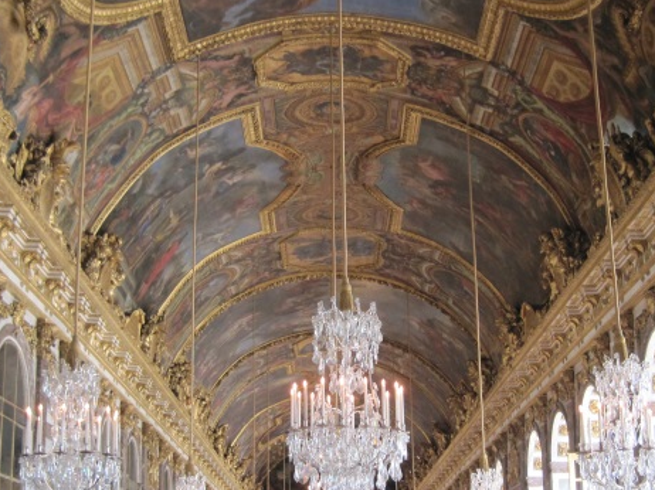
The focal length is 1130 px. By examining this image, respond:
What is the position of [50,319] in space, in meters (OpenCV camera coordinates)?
(-4.10, 1.10, 16.73)

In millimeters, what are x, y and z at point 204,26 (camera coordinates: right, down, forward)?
(-1817, -3246, 16801)

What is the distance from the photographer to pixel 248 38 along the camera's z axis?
57.8ft

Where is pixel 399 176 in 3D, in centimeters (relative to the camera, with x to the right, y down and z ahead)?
(150, -144, 2357)

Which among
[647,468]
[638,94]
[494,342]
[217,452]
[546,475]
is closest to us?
[647,468]

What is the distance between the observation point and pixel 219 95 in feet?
62.7

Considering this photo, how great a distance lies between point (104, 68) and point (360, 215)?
37.7 feet

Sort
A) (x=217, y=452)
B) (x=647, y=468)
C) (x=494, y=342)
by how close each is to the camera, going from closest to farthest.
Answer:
(x=647, y=468), (x=494, y=342), (x=217, y=452)

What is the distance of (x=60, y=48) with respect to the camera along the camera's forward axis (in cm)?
1443

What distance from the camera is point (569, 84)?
16.3 meters

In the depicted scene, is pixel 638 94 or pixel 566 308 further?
pixel 566 308

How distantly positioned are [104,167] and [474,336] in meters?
15.4

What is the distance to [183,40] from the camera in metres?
16.8

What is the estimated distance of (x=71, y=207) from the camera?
56.4 ft

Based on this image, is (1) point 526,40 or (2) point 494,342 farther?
(2) point 494,342

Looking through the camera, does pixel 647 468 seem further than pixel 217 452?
No

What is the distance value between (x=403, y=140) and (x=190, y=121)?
4.41 metres

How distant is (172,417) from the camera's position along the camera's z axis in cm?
2894

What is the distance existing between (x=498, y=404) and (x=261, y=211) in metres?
8.14

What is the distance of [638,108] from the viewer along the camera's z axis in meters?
14.6

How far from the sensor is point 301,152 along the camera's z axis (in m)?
22.5

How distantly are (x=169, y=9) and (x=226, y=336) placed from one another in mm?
19073

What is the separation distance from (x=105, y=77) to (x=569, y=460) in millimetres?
12293
